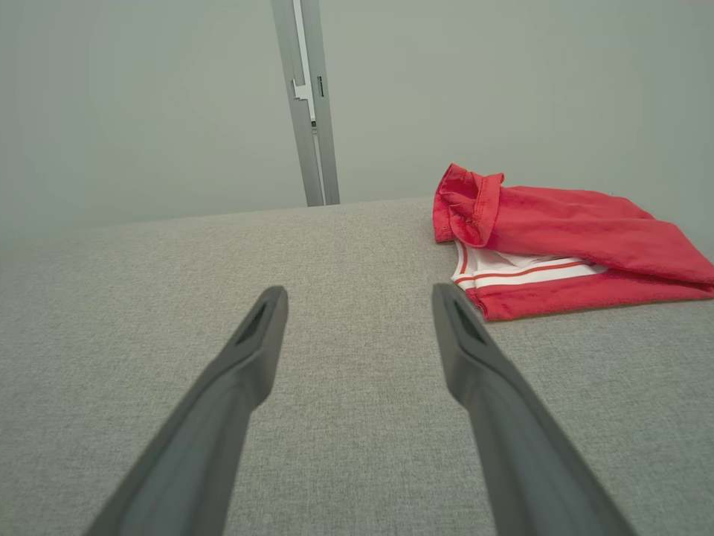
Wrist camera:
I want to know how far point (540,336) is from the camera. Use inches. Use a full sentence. From the viewpoint of this photo, point (540,336) is 10.4 inches away.
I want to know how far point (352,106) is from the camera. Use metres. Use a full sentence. The camera sees point (352,106) at a depth of 0.721 metres.
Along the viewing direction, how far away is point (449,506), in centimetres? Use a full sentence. Point (449,506) lies at roughly 18.2 centimetres from the camera.
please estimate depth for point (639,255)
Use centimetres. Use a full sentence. In camera coordinates, point (639,255) has a depth of 29.8 centimetres.
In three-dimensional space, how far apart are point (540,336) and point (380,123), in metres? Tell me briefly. Straight-line distance, point (540,336) to point (380,123): 0.588 metres.
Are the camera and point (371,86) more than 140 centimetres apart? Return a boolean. false
